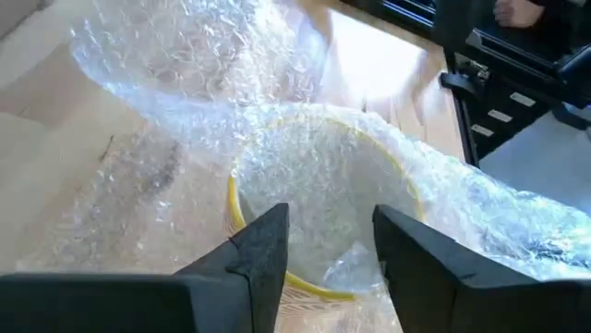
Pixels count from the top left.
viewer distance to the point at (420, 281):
2.8 in
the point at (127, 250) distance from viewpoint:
7.1 in
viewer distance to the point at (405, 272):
3.1 in
